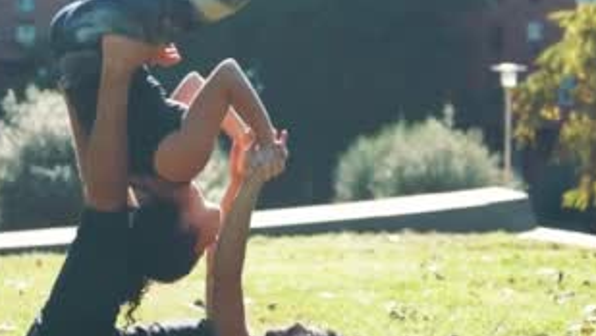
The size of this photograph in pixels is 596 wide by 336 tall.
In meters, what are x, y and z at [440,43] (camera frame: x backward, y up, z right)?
(-67.06, 5.25, 6.03)

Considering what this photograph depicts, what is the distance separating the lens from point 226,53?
6550 cm

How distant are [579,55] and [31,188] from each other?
1101 centimetres

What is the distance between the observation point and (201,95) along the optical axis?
6987mm

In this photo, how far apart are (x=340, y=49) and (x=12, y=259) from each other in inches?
2036

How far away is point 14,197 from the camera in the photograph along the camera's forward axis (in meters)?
30.1

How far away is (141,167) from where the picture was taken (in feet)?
23.8

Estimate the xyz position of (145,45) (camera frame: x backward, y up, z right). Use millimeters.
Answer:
(-7178, 556, -692)

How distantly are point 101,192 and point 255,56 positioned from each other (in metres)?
58.4

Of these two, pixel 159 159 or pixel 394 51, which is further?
pixel 394 51

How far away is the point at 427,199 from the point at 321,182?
42.1 m

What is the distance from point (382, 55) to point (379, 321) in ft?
184

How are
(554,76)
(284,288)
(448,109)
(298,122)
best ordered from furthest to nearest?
(298,122)
(448,109)
(554,76)
(284,288)

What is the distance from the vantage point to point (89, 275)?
7162 mm

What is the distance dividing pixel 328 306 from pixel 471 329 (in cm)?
148

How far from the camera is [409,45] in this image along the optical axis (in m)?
66.2

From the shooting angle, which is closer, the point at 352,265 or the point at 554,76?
the point at 352,265

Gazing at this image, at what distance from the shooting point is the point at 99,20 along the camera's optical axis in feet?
23.6

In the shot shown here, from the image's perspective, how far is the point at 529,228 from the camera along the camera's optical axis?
18.2m

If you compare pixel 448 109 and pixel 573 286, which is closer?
pixel 573 286

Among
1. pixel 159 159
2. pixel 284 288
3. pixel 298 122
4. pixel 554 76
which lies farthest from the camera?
pixel 298 122

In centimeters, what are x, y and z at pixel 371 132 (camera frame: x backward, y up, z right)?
(-6389, 144, 294)

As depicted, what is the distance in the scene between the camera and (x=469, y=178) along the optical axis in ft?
97.9
